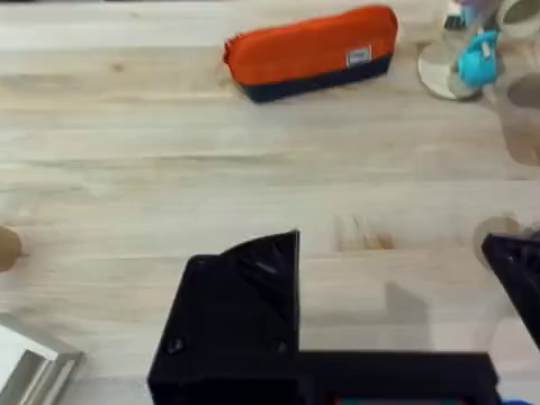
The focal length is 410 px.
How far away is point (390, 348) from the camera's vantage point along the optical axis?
1.541 ft

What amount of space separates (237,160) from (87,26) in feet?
1.106

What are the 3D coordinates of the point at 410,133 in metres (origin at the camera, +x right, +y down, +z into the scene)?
(0.196, -0.097, 0.559)

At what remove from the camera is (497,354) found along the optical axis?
45.8 cm

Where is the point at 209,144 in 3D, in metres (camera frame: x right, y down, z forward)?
(-0.082, -0.080, 0.575)

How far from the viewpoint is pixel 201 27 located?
0.648 meters

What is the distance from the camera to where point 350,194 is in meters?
0.536

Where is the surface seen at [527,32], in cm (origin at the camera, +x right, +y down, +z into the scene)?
(31.3, -20.8, 47.9)

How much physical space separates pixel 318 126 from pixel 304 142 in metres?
0.032

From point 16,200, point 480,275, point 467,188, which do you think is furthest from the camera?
point 16,200

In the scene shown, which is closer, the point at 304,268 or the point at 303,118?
the point at 304,268

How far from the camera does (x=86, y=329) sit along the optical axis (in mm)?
505

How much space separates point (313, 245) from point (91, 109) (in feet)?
1.220

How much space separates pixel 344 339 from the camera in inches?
18.78

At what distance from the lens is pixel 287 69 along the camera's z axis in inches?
21.56

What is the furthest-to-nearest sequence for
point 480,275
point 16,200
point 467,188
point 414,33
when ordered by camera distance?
point 414,33 → point 16,200 → point 467,188 → point 480,275

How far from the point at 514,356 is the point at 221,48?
573mm

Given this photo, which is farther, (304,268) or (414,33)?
(414,33)

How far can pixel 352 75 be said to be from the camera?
22.82 inches

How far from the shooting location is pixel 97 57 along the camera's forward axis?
0.639 m

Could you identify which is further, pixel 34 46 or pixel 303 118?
pixel 34 46

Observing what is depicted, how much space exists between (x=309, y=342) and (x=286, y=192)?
0.191 meters

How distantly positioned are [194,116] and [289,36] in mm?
175
